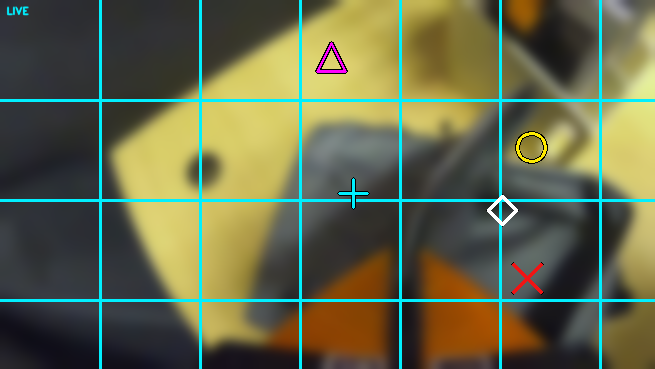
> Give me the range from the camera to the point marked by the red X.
About 343 millimeters.
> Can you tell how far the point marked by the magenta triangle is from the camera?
It's 522 millimeters away.
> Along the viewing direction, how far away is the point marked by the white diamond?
The depth is 371 millimeters.
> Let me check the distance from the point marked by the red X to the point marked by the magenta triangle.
That's roughly 436 millimeters.
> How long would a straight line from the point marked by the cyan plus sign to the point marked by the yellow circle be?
It's about 226 millimeters.
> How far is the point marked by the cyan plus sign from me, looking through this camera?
Its depth is about 415 millimeters.
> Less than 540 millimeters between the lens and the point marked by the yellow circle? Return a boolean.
true
